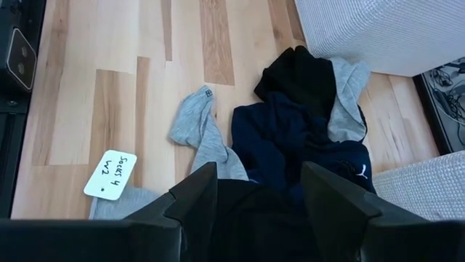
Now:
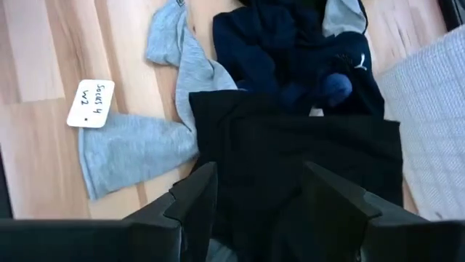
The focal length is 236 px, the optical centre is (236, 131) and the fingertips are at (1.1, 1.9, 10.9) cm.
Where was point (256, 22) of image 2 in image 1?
[272, 120]
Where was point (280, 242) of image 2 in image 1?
out of view
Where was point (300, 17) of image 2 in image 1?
[311, 122]
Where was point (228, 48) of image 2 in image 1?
[244, 139]
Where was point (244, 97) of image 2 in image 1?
[254, 189]
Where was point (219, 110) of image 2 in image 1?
[231, 198]
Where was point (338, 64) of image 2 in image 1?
[342, 170]
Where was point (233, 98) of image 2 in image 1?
[244, 186]
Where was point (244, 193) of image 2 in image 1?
out of view
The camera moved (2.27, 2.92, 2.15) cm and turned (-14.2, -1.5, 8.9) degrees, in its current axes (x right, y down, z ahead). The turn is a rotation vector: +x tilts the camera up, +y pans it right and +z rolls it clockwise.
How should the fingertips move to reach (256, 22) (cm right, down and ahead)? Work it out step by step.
In image 1: (272, 120)
Lens distortion: small
Corrected for the turn = (272, 120) rotated by (14.2, 1.5, -8.9) degrees = (273, 53)
Shift in y = 53 − 22 = 31 px
Pixels from centre = 53 − 131 = -78 px
Depth = (focal length × move down − pixels from centre × move ahead) / shift = (236 × 2.92 − (-78) × 2.15) / 31 = (689.12 − (-167.7)) / 31 = 856.82 / 31 = 27.6 cm
Right of the camera = (x − centre x) × depth / focal length = (256 − 236) × 27.6 / 236 = 2.3 cm
Down from the camera = (y − centre y) × depth / focal length = (22 − 131) × 27.6 / 236 = -12.7 cm
Offset = (right, down, depth) − fingertips = (2.3, -12.7, 27.6) − (1.1, 1.9, 10.9) = (1.2, -14.6, 16.7) cm
Would the fingertips close on that exact spot? no
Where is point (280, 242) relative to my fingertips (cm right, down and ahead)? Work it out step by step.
In image 1: out of view, so can't triangulate
Estimated depth ≈ 19.2 cm
Right of the camera = (x − centre x) × depth / focal length = (280 − 236) × 19.2 / 236 = 3.6 cm
Down from the camera = (y − centre y) × depth / focal length = (242 − 131) × 19.2 / 236 = 9.0 cm
Offset = (right, down, depth) − fingertips = (3.6, 9.0, 19.2) − (1.1, 1.9, 10.9) = (2.5, 7.1, 8.3) cm
Would the fingertips close on that exact spot? no
